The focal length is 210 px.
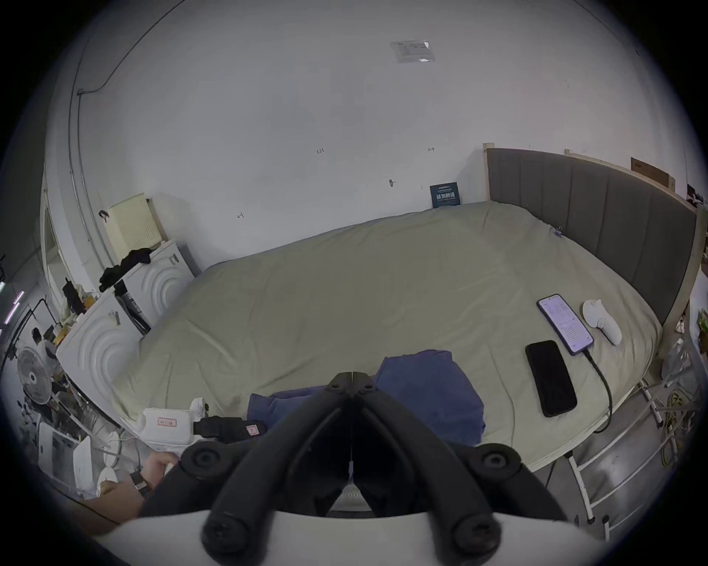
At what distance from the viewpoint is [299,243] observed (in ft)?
3.72

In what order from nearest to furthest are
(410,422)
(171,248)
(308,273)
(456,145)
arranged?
(410,422)
(308,273)
(456,145)
(171,248)

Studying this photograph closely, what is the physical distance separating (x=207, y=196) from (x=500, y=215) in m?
1.71

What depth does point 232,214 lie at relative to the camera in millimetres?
1202

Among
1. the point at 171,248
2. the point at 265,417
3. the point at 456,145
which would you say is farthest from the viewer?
the point at 171,248

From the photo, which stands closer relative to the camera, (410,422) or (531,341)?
(410,422)

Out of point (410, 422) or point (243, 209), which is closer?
point (410, 422)

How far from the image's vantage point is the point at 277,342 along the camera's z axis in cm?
49.6

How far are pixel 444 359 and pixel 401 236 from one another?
0.62 metres

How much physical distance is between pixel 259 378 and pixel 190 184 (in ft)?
4.79

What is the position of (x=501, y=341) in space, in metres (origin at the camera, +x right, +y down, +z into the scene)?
(0.287, 0.113, 0.333)

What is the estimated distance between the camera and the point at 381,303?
0.52 meters

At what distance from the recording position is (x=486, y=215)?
0.79 meters

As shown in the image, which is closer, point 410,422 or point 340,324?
point 410,422

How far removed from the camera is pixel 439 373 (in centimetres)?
27.2

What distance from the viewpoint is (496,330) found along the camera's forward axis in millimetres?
356

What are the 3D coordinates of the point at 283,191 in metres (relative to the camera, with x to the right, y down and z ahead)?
(-0.424, -0.551, 1.126)

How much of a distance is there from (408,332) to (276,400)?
0.30 m

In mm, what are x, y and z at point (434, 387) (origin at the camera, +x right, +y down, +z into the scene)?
(112, 144, 255)

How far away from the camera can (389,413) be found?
0.194 feet

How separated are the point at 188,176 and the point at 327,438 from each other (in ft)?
5.58

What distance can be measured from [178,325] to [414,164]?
1.45 meters

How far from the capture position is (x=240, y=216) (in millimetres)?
1212
